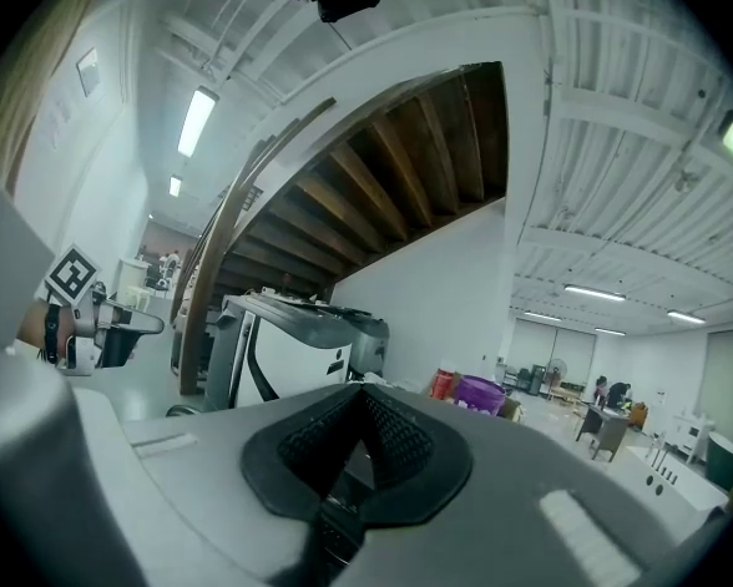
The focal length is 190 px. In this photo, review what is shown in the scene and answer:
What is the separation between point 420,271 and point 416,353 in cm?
75.6

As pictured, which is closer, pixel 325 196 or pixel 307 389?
pixel 307 389

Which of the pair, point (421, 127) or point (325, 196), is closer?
point (421, 127)

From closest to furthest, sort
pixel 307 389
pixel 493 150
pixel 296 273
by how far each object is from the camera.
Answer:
1. pixel 307 389
2. pixel 493 150
3. pixel 296 273

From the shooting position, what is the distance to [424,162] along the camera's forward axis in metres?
1.106

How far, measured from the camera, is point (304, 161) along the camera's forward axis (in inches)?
35.30

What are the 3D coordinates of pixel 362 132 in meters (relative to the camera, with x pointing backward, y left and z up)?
(-0.854, 0.023, 0.890)

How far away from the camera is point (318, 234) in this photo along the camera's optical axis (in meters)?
1.458

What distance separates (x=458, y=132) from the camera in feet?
2.956

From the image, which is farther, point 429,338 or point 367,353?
point 429,338

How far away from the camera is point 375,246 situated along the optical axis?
1767 mm

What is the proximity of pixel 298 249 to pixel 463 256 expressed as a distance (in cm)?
146.4

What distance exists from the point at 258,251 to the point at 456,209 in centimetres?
181.0

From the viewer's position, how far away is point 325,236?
1.521m

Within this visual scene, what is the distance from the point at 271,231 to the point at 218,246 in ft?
1.469

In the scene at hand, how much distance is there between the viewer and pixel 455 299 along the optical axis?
153.5 cm

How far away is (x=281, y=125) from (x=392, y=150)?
1101mm

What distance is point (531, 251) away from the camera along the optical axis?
2.169 meters

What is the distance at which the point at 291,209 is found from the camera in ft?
3.975

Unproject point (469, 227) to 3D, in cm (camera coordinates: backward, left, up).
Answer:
(-156.4, -95.0, 60.8)

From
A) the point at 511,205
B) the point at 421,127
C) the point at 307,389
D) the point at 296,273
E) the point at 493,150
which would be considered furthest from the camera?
the point at 296,273

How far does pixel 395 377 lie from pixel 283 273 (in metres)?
1.503

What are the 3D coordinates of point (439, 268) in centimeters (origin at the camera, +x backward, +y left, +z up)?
(-164.7, -66.5, 22.7)
